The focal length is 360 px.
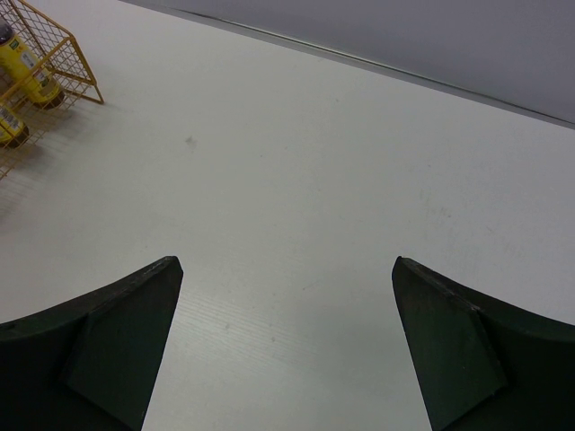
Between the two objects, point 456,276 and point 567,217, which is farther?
point 567,217

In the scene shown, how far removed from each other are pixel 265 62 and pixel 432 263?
42.3cm

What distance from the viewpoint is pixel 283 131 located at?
0.532 meters

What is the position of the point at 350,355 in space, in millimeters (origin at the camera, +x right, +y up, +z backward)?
(72, -154, -384)

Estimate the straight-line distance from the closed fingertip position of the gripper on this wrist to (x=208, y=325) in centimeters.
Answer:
27.7

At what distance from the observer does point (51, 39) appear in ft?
2.015

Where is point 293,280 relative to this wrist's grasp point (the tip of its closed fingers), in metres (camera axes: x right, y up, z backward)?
(0.011, -0.058, -0.272)

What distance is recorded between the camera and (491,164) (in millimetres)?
519

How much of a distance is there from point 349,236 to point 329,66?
12.65 inches

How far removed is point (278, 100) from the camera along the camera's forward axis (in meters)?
0.563

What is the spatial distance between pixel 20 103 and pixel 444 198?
1.989 feet

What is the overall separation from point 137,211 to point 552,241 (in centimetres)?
54.7

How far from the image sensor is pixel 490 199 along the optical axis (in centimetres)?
48.9

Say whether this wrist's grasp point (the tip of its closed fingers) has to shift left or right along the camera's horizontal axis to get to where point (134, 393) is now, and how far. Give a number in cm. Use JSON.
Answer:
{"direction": "left", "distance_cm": 4.5}

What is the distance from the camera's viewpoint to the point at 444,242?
454mm

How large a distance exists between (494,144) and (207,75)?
1.534ft

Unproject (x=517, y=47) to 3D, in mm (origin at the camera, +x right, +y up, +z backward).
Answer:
(351, 252, -527)

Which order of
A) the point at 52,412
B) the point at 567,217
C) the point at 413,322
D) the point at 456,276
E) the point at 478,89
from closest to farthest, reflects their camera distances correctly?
1. the point at 52,412
2. the point at 413,322
3. the point at 456,276
4. the point at 567,217
5. the point at 478,89

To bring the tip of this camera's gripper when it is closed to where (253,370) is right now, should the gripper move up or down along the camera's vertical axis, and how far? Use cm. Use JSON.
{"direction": "down", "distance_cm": 14.4}

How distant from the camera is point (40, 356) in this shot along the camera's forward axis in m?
0.067

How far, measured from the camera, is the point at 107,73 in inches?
22.72

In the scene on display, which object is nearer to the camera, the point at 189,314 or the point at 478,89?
the point at 189,314

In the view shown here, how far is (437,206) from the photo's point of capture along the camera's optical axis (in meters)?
0.480

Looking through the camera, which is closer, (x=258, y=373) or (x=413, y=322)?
(x=413, y=322)

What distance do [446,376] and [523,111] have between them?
25.71 inches

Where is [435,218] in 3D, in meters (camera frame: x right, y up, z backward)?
(0.201, -0.006, -0.470)

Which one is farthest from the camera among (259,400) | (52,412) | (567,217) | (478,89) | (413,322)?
(478,89)
